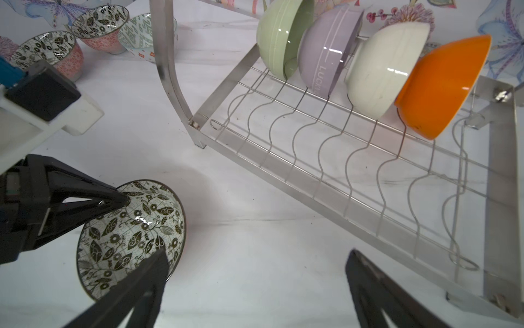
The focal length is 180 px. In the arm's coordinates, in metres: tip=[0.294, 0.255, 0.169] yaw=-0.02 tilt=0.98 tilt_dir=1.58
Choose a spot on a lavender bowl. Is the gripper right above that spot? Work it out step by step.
Lavender bowl: at (326, 48)
Spot straight below the gripper: (259, 262)
Offset right in the image: about 0.092 m
Offset up in the image: about 0.217 m
Image right, in the arm's axes = (cos(yaw), sin(yaw)) = (cos(-0.02), sin(-0.02)) = (1.000, -0.020)
Image up, in the arm's axes = (-sin(yaw), cos(yaw)) = (0.020, 1.000)
Move = offset right * image right + offset up * image up = 0.092 * (1.000, -0.020) + 0.217 * (0.020, 1.000) = (0.096, 0.215) m
Goal = tip + move = (0.294, 0.255) + (0.096, 0.215) = (0.390, 0.470) m
Length of the move = sqrt(0.096^2 + 0.215^2) = 0.235 m
Lined up (within 0.02 m)? 0.235 >= 0.02, so no
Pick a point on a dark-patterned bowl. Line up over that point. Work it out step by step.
Dark-patterned bowl: at (133, 233)
Spot straight below the gripper: (259, 262)
Offset right in the image: about -0.165 m
Offset up in the image: about 0.033 m
Image right, in the arm's axes = (cos(yaw), sin(yaw)) = (cos(-0.02), sin(-0.02)) = (1.000, -0.020)
Image up, in the arm's axes = (-sin(yaw), cos(yaw)) = (0.020, 1.000)
Move = offset right * image right + offset up * image up = -0.165 * (1.000, -0.020) + 0.033 * (0.020, 1.000) = (-0.164, 0.036) m
Goal = tip + move = (0.294, 0.255) + (-0.164, 0.036) = (0.130, 0.291) m
Length of the move = sqrt((-0.164)^2 + 0.036^2) = 0.168 m
Already lined up (within 0.02 m)? 0.168 >= 0.02, so no
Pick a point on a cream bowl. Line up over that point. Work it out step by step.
Cream bowl: at (382, 71)
Spot straight below the gripper: (259, 262)
Offset right in the image: about 0.150 m
Offset up in the image: about 0.180 m
Image right, in the arm's axes = (cos(yaw), sin(yaw)) = (cos(-0.02), sin(-0.02)) = (1.000, -0.020)
Image up, in the arm's axes = (-sin(yaw), cos(yaw)) = (0.020, 1.000)
Move = offset right * image right + offset up * image up = 0.150 * (1.000, -0.020) + 0.180 * (0.020, 1.000) = (0.154, 0.177) m
Goal = tip + move = (0.294, 0.255) + (0.154, 0.177) = (0.448, 0.432) m
Length of the move = sqrt(0.154^2 + 0.177^2) = 0.235 m
Already lined up (within 0.02 m)? 0.235 >= 0.02, so no
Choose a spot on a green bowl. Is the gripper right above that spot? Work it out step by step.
Green bowl: at (281, 34)
Spot straight below the gripper: (259, 262)
Offset right in the image: about 0.038 m
Offset up in the image: about 0.250 m
Image right, in the arm's axes = (cos(yaw), sin(yaw)) = (cos(-0.02), sin(-0.02)) = (1.000, -0.020)
Image up, in the arm's axes = (-sin(yaw), cos(yaw)) = (0.020, 1.000)
Move = offset right * image right + offset up * image up = 0.038 * (1.000, -0.020) + 0.250 * (0.020, 1.000) = (0.043, 0.249) m
Goal = tip + move = (0.294, 0.255) + (0.043, 0.249) = (0.337, 0.504) m
Length of the move = sqrt(0.043^2 + 0.249^2) = 0.253 m
Lined up (within 0.02 m)? 0.253 >= 0.02, so no
